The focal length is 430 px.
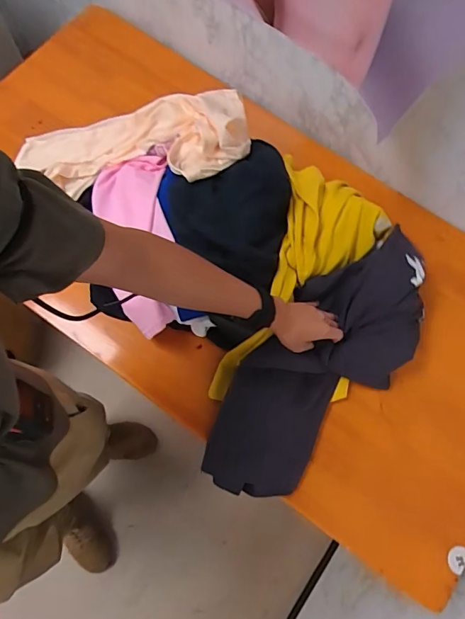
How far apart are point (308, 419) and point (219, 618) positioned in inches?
35.81

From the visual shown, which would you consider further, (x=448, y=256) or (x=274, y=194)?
(x=448, y=256)

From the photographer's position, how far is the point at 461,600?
72.9 cm

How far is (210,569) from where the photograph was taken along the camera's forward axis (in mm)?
1285

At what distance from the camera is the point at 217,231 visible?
2.069 feet

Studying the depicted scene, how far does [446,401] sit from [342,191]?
1.297 feet

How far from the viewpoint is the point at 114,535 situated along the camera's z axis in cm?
130.3

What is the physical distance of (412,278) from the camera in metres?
0.691

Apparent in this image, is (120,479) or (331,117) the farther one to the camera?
(120,479)

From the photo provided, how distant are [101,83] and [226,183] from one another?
0.431m

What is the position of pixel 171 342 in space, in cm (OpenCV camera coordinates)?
(-10.4, 5.6, 74.0)

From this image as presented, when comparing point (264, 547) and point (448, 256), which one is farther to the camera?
point (264, 547)

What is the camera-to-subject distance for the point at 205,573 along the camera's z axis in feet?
4.206

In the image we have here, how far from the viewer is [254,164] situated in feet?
2.178

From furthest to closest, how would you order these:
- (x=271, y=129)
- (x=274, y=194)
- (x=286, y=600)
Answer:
(x=286, y=600)
(x=271, y=129)
(x=274, y=194)

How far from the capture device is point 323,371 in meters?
0.697

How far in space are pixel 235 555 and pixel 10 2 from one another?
5.395 feet

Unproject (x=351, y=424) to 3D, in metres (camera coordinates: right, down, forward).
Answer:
(0.199, 0.193, 0.725)

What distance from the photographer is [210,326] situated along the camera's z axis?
0.691 m

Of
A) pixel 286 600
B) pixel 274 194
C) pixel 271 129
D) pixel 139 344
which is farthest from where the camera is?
pixel 286 600

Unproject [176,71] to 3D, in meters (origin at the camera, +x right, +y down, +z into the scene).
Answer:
(-0.113, -0.481, 0.877)

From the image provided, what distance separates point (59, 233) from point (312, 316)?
402 mm

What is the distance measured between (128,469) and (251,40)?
3.921 ft
